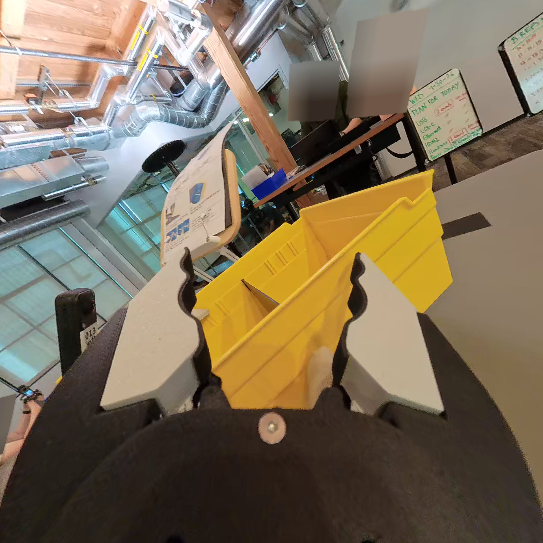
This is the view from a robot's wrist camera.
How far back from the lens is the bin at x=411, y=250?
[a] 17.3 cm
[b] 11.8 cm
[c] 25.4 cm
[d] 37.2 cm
a
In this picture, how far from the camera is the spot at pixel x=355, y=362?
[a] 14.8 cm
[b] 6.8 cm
b
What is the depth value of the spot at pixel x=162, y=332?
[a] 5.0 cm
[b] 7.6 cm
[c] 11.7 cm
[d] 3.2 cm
b
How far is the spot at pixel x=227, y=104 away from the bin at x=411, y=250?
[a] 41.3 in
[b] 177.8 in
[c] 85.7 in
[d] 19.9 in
b
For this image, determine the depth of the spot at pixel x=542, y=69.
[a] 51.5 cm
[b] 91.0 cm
b
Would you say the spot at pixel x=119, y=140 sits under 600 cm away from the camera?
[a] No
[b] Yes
b
